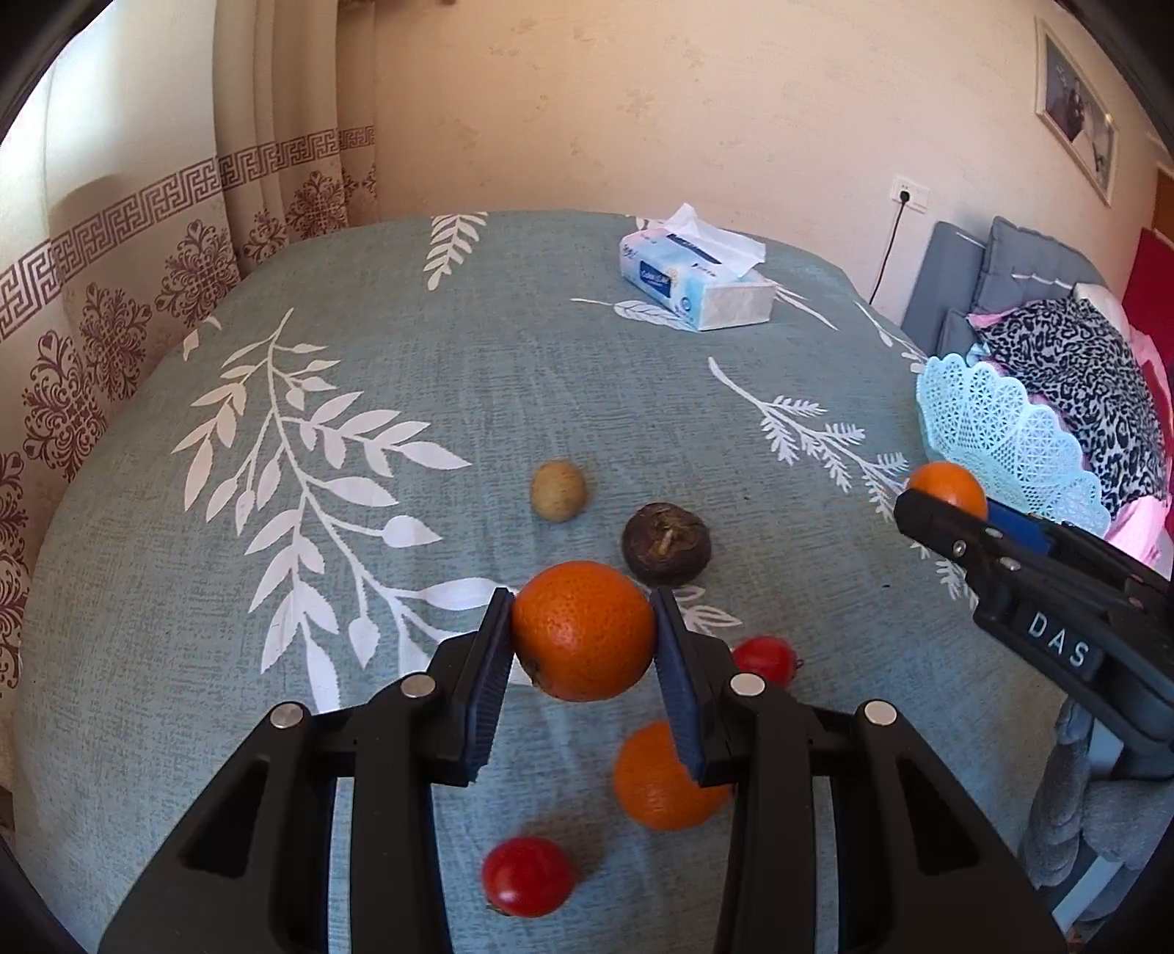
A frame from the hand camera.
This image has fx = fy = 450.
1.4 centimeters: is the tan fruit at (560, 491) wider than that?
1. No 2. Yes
2.
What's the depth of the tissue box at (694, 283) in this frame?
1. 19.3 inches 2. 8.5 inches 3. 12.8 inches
3.
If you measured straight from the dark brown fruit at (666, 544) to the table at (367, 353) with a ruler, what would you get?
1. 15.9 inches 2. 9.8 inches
2.
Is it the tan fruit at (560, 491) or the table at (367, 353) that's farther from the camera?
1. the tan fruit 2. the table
2.
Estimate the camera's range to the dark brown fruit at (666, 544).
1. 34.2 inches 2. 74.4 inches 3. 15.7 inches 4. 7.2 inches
4.
